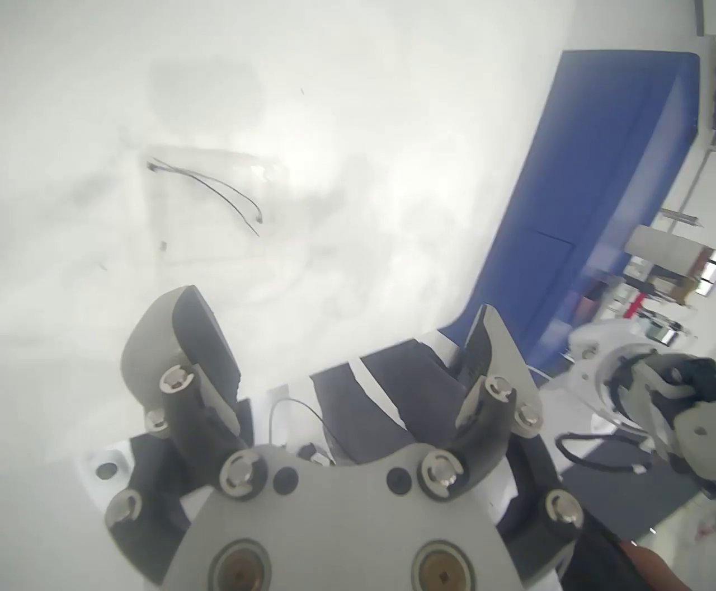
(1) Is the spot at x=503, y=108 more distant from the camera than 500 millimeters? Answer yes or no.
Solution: no
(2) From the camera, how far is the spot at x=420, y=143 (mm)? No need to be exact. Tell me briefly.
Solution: About 306 millimeters from the camera.
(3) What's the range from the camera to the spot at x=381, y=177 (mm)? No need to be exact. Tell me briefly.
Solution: About 298 millimeters from the camera.
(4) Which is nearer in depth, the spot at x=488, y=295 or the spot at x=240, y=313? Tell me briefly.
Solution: The spot at x=240, y=313 is in front.
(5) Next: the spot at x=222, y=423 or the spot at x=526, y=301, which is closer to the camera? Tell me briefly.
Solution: The nearer one is the spot at x=222, y=423.
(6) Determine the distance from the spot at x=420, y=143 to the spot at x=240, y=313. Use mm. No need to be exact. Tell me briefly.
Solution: Straight line: 277 millimeters.
